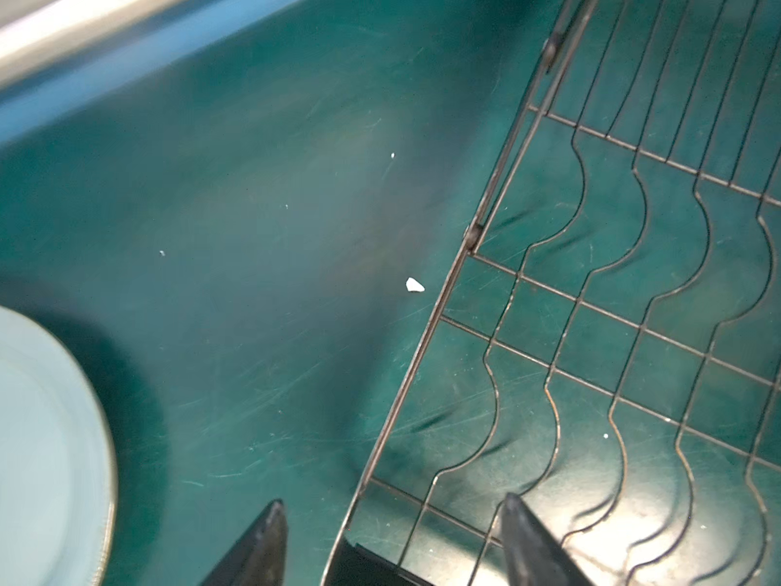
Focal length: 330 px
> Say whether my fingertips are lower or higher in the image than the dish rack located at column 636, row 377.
lower
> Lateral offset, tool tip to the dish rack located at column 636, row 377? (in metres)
right: 0.15
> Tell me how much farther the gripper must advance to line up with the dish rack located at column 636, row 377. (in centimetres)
9
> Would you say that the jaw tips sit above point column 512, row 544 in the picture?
yes
